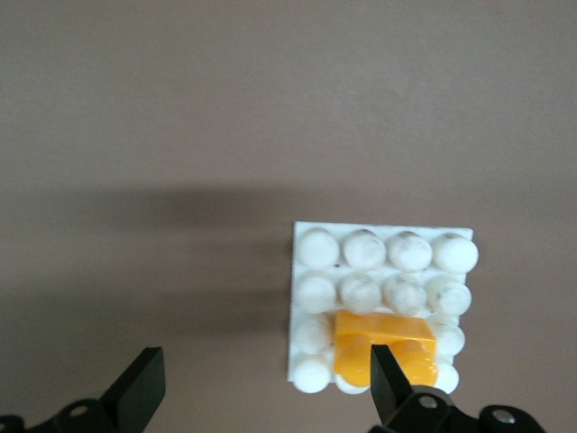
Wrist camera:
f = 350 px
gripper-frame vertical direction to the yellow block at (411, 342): down
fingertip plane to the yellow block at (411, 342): 0.057 metres
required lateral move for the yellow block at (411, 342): right
